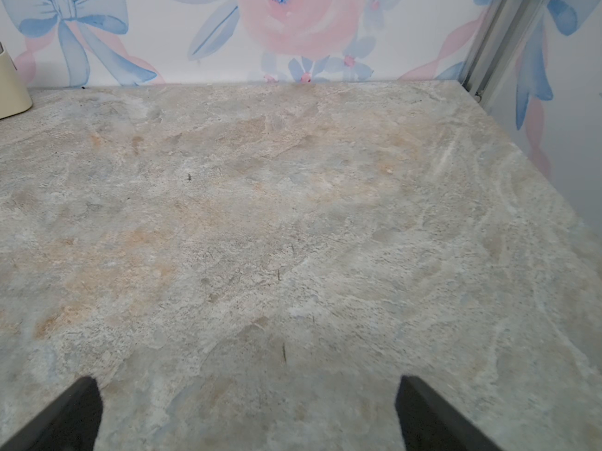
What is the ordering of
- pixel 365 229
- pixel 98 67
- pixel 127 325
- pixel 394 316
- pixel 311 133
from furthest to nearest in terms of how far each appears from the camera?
pixel 98 67, pixel 311 133, pixel 365 229, pixel 394 316, pixel 127 325

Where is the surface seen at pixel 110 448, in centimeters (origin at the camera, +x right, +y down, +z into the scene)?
(-9.5, 10.4, 14.5)

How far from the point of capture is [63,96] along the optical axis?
0.34 m

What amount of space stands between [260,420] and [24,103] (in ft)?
1.31

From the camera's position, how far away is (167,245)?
222mm

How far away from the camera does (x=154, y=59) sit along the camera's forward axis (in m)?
0.38

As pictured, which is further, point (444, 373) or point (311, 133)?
point (311, 133)

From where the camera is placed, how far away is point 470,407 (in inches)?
7.22

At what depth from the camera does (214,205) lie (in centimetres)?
25.2

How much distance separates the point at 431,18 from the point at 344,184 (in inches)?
10.64

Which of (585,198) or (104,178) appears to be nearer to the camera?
(104,178)

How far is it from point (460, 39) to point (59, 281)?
0.51 metres

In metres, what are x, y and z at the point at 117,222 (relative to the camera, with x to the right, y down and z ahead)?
(-0.148, -0.003, 0.230)

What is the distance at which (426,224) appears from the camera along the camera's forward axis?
0.26 metres

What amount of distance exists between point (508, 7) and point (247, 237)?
1.308 feet

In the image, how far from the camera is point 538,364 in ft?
0.67

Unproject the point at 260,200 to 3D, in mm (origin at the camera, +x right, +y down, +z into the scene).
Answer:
(-37, -20, 262)

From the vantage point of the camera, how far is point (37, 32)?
1.100 ft

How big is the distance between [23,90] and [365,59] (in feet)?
1.39

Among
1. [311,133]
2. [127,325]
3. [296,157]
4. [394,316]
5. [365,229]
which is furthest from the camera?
[311,133]

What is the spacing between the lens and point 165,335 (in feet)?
0.60

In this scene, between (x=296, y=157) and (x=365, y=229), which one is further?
(x=296, y=157)

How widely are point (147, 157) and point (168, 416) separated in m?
0.21
